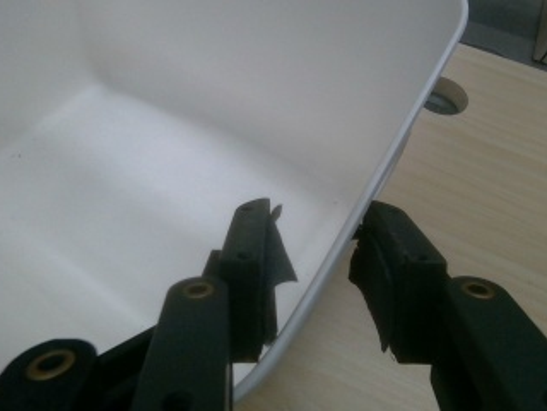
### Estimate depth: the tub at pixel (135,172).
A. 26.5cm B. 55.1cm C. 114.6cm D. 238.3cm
A

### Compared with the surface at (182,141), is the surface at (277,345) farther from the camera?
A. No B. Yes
A

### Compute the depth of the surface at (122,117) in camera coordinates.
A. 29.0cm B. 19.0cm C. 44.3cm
A

